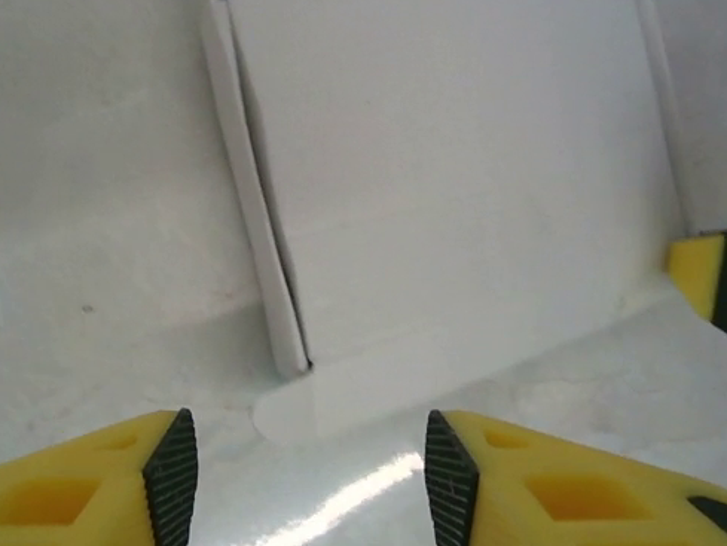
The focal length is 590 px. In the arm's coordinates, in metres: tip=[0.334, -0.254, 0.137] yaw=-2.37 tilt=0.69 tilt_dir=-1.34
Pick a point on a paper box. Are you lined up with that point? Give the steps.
Paper box: pixel (448, 143)
Going straight down, the gripper lands at: (174, 362)
Gap right in the picture ≈ 0.092 m
Gap up in the picture ≈ 0.078 m
Picture right, in the arm's axes = (cos(yaw), sin(yaw)) = (cos(-2.37), sin(-2.37)) = (-0.717, -0.697)
Picture up, in the arm's axes = (-sin(yaw), cos(yaw)) = (0.697, -0.717)
Move = gap right * picture right + gap up * picture up = 0.092 * (-0.717, -0.697) + 0.078 * (0.697, -0.717) = (-0.012, -0.120) m
Target = tip + move = (0.334, -0.254) + (-0.012, -0.120) = (0.322, -0.374) m
Distance to move = sqrt((-0.012)^2 + (-0.120)^2) = 0.121 m
Lined up (within 0.02 m)? 0.121 >= 0.02, so no
